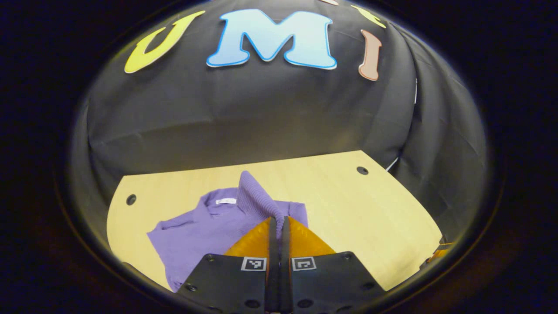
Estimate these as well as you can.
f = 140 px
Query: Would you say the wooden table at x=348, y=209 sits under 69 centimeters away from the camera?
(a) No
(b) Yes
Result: b
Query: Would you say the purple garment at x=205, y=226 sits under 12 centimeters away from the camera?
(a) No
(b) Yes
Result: a
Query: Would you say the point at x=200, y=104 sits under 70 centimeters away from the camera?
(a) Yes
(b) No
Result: a
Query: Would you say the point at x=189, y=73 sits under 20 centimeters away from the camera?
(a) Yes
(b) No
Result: b
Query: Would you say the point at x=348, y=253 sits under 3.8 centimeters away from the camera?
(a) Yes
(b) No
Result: b
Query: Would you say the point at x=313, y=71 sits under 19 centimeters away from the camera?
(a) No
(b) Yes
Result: a
